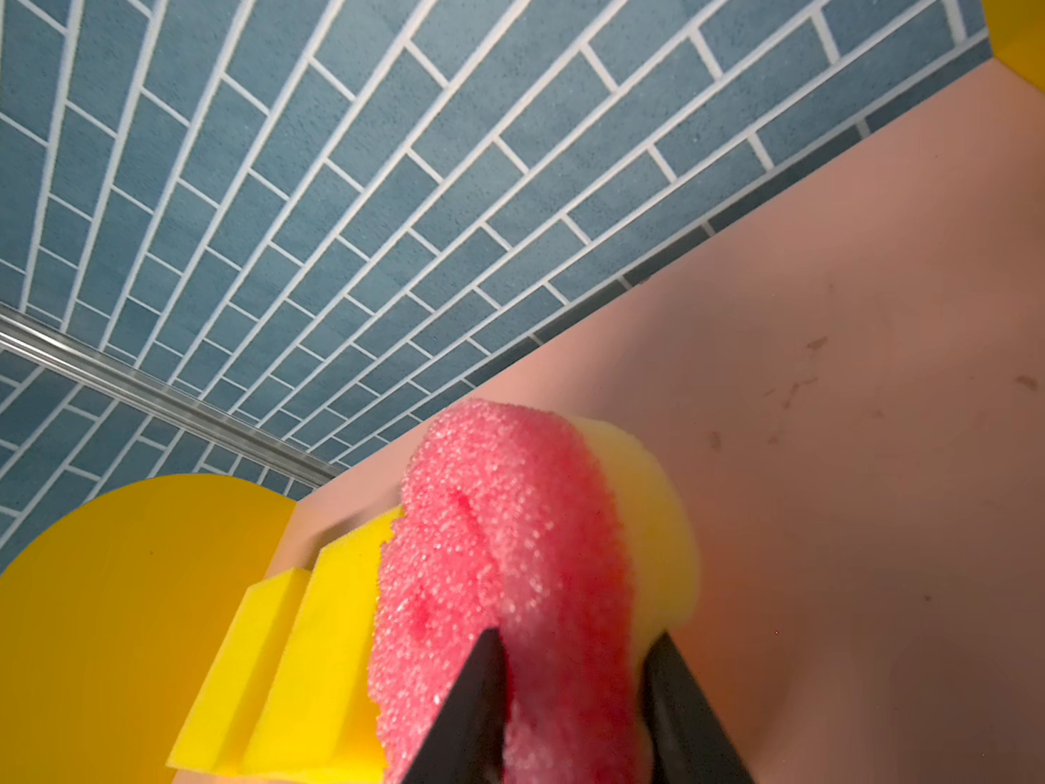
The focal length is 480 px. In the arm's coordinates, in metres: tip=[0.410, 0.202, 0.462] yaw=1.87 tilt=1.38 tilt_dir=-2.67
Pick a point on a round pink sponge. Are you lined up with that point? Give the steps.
Round pink sponge: at (521, 536)
Where the gripper would land if lowered vertically: (562, 652)
Error right in the picture ≈ 0.011 m (measured parallel to the ground, though from here the point appears left of the landing spot)
Error up in the picture ≈ 0.009 m
Picture right, in the arm's axes = (cos(yaw), sin(yaw)) = (cos(1.87), sin(1.87)) = (-0.295, 0.956)
Picture up, in the arm's axes = (-sin(yaw), cos(yaw)) = (-0.956, -0.295)
Move = error right · picture right + error up · picture up = 0.011 · (-0.295, 0.956) + 0.009 · (-0.956, -0.295) = (-0.012, 0.008) m
New position = tip + move = (0.410, 0.202) + (-0.012, 0.008) = (0.398, 0.210) m
Length of the move = √((-0.012)² + 0.008²) = 0.014 m
Lined up (within 0.02 m)? 0.014 < 0.02, so yes
